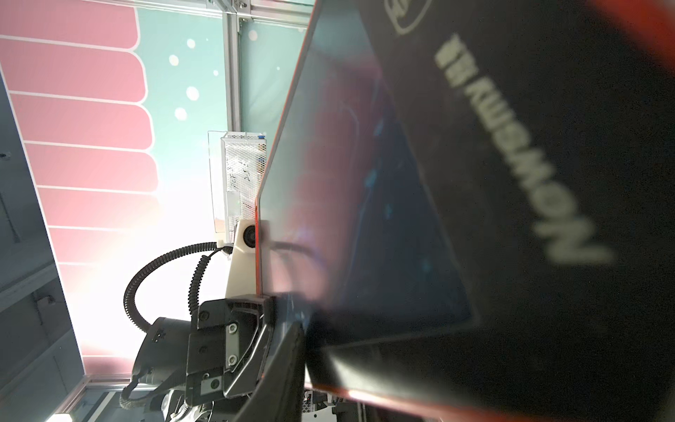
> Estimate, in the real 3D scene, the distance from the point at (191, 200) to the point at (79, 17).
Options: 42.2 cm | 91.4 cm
42.2 cm
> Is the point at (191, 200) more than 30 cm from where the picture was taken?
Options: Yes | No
Yes
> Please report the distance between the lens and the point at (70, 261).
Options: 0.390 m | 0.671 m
0.671 m
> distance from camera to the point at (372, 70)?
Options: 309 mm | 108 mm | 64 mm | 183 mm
64 mm
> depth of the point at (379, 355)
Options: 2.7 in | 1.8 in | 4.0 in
2.7 in
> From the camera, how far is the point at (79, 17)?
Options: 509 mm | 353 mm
509 mm
